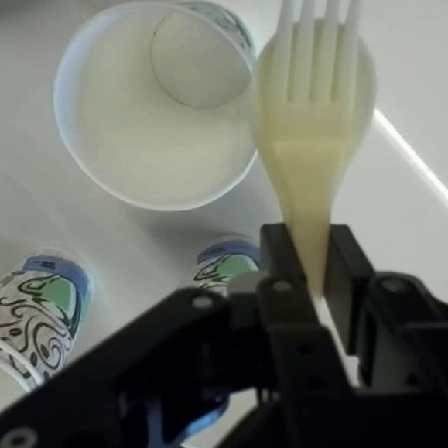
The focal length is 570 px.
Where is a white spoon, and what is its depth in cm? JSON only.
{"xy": [266, 84], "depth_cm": 18.4}
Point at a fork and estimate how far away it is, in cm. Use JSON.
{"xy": [311, 121], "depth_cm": 17.9}
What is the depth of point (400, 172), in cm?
34.1
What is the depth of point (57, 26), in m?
0.336
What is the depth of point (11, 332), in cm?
31.5
